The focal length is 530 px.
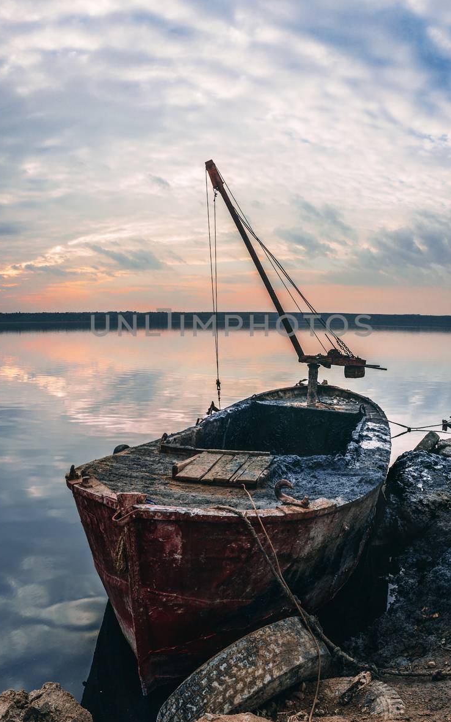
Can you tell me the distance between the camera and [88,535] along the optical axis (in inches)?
300

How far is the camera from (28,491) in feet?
51.3

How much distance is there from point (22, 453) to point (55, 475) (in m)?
3.59

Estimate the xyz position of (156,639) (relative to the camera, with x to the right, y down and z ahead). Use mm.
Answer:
(-806, 3235, 6398)

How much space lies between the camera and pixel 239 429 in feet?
40.5

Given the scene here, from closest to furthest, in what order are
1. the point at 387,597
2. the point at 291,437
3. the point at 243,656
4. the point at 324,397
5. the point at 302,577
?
the point at 243,656
the point at 302,577
the point at 387,597
the point at 291,437
the point at 324,397

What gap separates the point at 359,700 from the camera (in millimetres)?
5655

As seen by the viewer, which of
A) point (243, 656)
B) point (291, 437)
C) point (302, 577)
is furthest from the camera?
point (291, 437)

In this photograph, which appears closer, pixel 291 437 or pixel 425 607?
pixel 425 607

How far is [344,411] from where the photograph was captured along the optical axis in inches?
509

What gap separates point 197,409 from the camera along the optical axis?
2818 centimetres

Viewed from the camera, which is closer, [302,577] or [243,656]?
[243,656]

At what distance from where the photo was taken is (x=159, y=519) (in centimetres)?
597

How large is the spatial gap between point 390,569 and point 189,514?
5916mm

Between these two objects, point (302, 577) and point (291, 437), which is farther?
point (291, 437)

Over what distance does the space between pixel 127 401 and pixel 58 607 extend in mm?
21690

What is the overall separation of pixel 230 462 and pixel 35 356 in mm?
59117

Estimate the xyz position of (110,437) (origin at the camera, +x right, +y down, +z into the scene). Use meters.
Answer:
(-4.73, 3.15, 21.99)

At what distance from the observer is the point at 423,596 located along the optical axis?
27.3 feet

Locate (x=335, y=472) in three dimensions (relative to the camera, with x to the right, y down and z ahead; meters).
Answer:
(1.93, 1.94, 9.40)

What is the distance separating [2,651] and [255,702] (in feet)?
14.7

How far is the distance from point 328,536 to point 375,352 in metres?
68.8

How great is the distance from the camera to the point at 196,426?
10.8 meters
